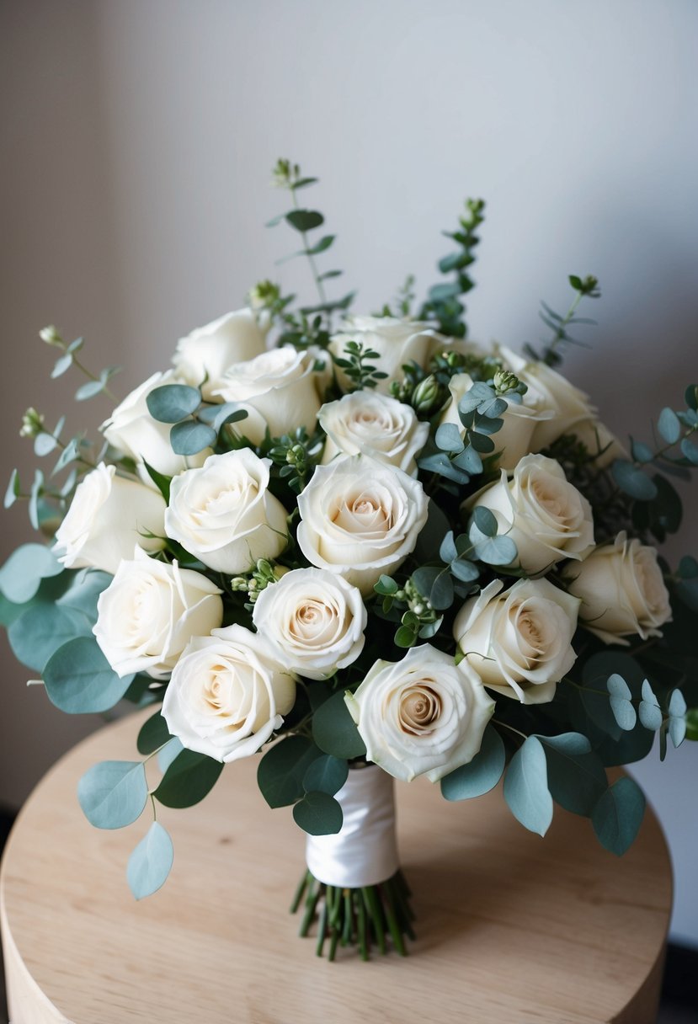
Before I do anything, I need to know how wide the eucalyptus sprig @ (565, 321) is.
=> Roughly 4.7 centimeters
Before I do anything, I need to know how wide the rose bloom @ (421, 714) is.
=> Roughly 7.5 centimeters
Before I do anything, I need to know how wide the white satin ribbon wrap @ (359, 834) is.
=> Roughly 5.7 centimeters
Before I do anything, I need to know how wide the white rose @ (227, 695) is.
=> Roughly 7.2 centimeters
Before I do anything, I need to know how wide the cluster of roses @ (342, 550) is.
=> Roughly 33.6 centimeters
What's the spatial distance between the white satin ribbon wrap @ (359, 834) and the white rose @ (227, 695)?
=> Roughly 18.0 centimeters
